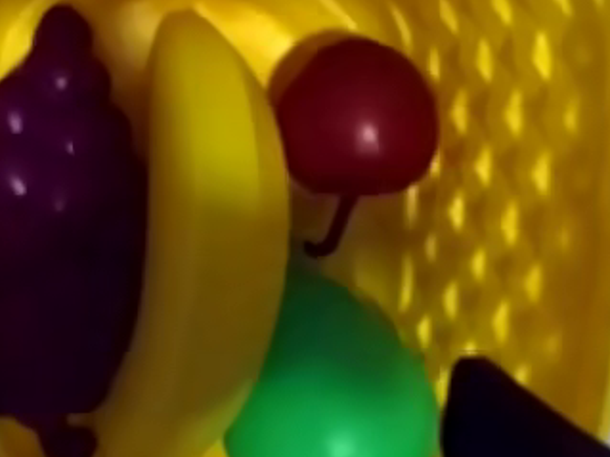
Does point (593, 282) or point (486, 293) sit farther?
point (486, 293)

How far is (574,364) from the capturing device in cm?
17.6

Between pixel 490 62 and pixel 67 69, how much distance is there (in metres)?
0.110

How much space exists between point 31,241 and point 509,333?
0.417ft

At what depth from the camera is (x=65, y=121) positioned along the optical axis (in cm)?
16.5

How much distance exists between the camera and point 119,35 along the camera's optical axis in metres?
0.205

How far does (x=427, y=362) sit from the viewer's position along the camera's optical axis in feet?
0.743

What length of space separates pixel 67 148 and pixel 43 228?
19 millimetres

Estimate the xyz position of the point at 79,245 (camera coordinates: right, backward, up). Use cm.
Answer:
(-5.2, -16.5, -0.4)

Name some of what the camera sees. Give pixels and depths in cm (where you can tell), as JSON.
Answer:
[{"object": "green pear", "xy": [333, 410], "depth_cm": 19.1}, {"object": "banana", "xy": [205, 245]}, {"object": "small red fruit", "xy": [358, 111], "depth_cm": 19.3}]

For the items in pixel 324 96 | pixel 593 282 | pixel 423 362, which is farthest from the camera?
pixel 423 362

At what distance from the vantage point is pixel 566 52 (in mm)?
167

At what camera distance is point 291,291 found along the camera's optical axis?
0.667ft

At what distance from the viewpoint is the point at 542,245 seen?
0.185 meters

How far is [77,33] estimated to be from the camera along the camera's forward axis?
177 millimetres

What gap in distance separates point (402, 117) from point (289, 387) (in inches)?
3.02

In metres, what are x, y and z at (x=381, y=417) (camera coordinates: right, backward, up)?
(0.021, -0.196, -0.051)

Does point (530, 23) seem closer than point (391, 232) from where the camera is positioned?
Yes
